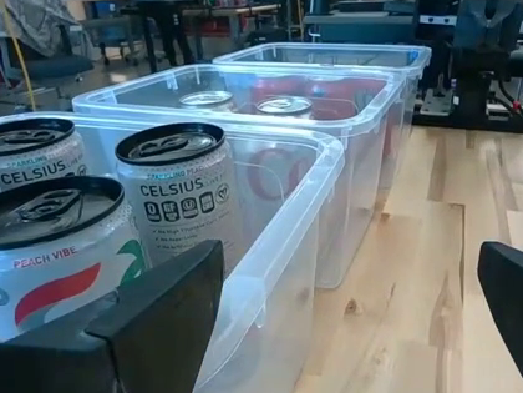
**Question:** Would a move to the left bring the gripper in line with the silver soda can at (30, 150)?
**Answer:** Yes.

